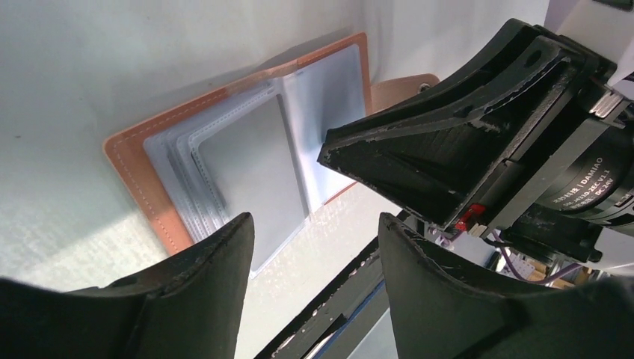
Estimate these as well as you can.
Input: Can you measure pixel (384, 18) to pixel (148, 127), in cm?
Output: 16.9 cm
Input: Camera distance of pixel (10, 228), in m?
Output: 0.115 m
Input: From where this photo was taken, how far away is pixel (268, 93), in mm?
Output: 161 mm
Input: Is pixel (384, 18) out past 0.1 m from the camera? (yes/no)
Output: yes
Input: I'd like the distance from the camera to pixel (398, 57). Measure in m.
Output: 0.246 m
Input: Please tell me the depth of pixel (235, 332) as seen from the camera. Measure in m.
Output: 0.114 m
